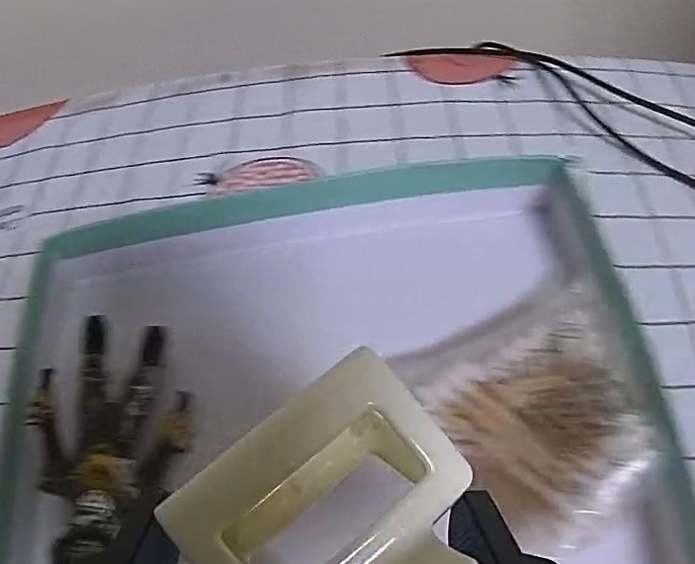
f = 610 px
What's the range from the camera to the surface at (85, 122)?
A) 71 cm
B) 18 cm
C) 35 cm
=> C) 35 cm
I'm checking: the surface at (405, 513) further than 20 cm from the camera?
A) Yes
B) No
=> B) No
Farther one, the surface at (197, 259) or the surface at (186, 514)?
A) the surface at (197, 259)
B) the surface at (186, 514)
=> A) the surface at (197, 259)
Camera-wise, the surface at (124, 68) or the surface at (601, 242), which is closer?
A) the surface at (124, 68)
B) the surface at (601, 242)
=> B) the surface at (601, 242)
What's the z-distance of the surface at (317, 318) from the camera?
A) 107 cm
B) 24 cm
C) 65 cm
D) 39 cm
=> B) 24 cm
